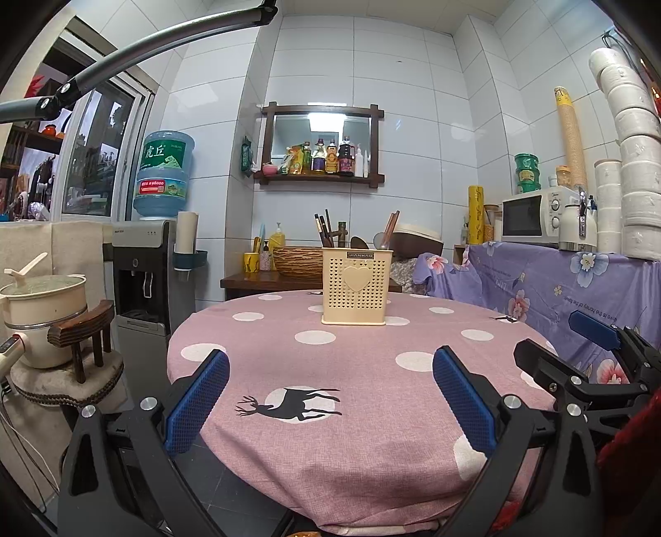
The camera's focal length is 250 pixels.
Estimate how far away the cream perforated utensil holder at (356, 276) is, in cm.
50.4
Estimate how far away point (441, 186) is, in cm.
146.3
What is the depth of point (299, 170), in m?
1.353
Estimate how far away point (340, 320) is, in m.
0.513
